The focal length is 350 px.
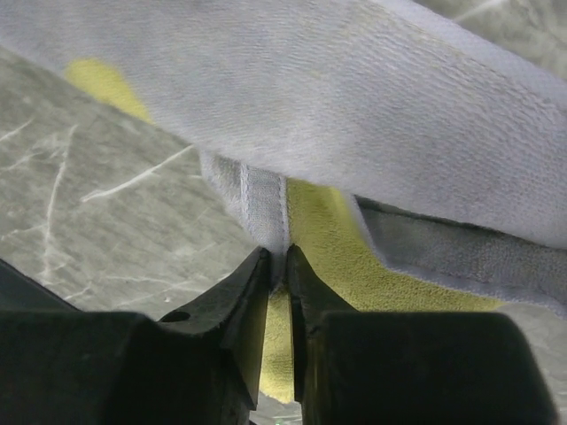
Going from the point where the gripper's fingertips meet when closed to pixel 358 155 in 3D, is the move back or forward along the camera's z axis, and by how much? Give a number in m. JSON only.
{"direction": "back", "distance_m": 0.025}

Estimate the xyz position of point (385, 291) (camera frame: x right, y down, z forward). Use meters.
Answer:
(0.043, 0.037, 0.158)

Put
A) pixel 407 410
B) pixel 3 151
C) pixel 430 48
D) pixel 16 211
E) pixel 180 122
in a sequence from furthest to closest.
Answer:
pixel 16 211 > pixel 3 151 > pixel 180 122 > pixel 430 48 > pixel 407 410

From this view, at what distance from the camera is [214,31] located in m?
0.117

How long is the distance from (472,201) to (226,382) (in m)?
0.108

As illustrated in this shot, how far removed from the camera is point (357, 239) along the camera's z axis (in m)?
0.154

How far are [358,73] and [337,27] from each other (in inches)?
0.62

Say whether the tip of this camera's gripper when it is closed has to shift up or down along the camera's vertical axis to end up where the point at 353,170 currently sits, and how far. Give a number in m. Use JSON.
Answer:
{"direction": "up", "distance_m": 0.033}

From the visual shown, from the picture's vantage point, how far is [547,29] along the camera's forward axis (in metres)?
0.119

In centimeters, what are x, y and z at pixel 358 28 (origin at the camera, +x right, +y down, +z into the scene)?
(2.2, -5.8, 11.0)

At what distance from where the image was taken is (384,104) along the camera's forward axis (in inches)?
4.59

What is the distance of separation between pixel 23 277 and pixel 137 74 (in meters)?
0.219

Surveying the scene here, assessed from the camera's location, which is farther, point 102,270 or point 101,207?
point 102,270

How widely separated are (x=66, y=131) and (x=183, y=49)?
102 millimetres

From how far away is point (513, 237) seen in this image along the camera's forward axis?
0.470 ft

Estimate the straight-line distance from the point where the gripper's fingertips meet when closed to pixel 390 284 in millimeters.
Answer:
53

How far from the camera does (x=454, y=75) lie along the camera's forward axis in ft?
0.367

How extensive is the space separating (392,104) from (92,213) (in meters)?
0.184

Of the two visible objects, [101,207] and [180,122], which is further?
[101,207]

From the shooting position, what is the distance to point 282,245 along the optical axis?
147mm

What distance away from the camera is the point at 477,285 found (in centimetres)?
14.4

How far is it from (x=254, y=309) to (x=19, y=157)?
184 millimetres

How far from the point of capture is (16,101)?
0.586 feet

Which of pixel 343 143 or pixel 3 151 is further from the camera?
pixel 3 151

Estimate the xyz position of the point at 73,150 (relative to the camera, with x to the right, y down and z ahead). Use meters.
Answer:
(-0.118, -0.033, 0.188)

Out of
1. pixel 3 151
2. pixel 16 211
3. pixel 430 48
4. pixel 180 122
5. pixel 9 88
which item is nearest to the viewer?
pixel 430 48

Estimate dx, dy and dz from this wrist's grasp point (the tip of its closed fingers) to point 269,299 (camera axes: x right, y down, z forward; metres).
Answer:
(-0.004, 0.020, 0.000)
